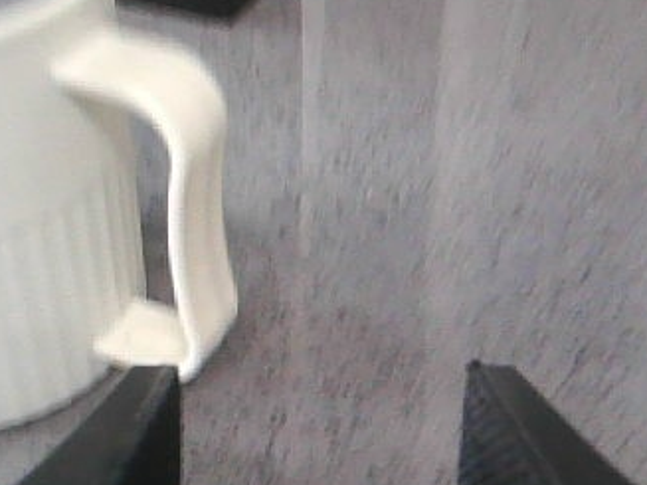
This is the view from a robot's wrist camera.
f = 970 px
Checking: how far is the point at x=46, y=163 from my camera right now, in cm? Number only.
19.2
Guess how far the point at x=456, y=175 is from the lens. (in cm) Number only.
30.5
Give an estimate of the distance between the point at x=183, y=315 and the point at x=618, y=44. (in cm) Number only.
23.2
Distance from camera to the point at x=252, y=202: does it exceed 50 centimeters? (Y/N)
N
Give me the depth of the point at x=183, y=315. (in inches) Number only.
8.4
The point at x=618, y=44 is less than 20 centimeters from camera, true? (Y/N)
N
